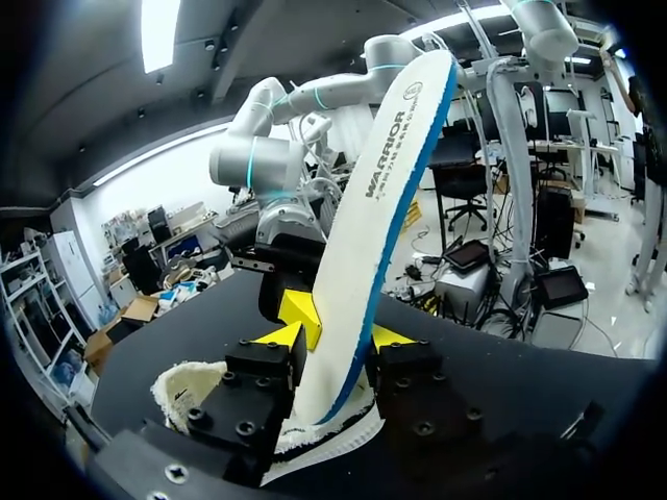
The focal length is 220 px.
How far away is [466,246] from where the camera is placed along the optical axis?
42.65 inches

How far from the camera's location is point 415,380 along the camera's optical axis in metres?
0.066

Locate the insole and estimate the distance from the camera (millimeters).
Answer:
(365, 230), 104 millimeters

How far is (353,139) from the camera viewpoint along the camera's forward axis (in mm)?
5761

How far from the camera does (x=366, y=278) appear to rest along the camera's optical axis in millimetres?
94

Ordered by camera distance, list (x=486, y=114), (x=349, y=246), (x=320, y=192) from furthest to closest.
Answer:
(x=320, y=192) > (x=486, y=114) > (x=349, y=246)

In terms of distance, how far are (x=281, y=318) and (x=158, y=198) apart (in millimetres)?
4855

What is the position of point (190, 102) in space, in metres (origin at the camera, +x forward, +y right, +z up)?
(2.974, -2.886, 2.817)

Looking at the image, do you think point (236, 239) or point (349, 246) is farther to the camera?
point (236, 239)

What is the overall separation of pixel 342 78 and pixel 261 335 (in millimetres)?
602

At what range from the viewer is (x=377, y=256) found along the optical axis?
0.089m

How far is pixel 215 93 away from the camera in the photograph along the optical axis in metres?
2.854

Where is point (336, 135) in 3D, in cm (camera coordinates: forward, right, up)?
(553.2, 1.4, 297.2)

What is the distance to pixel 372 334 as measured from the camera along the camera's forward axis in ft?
0.320

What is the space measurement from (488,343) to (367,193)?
21.3 centimetres

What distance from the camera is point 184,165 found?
357.2cm

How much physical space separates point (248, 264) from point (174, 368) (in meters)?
0.119

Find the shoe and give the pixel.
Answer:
[189, 391]

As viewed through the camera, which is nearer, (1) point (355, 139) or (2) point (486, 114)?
(2) point (486, 114)
